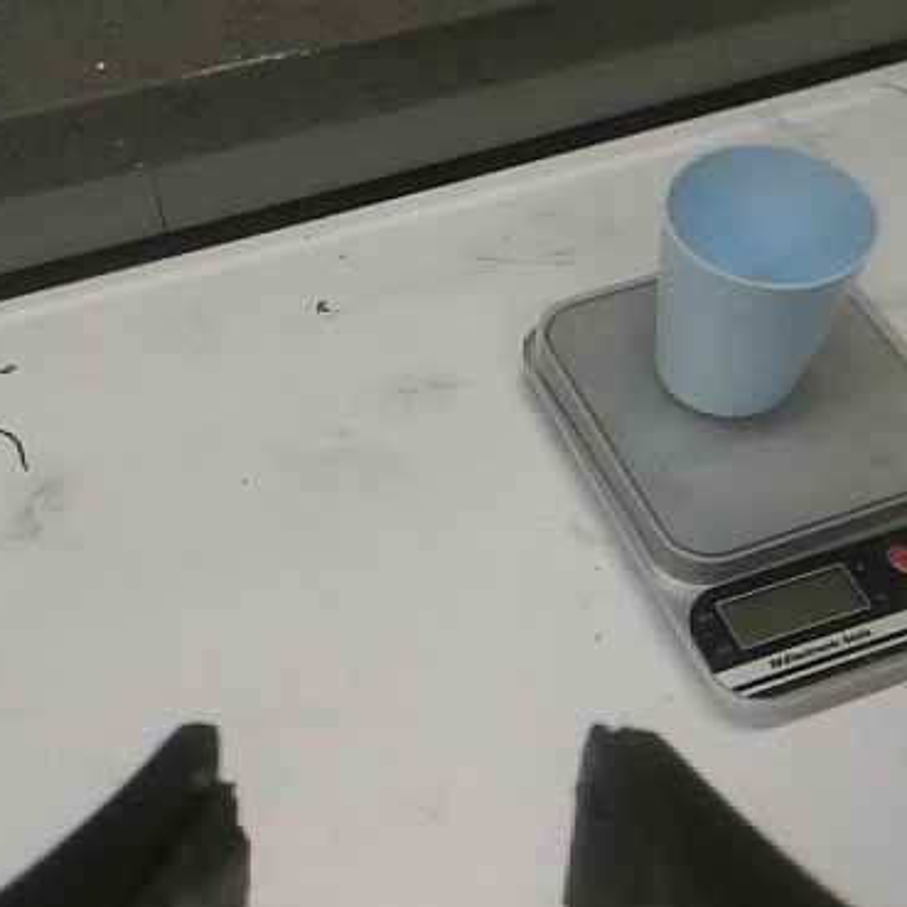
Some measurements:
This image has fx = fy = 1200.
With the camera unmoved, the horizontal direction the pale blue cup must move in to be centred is left.
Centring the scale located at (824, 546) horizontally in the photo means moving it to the left.
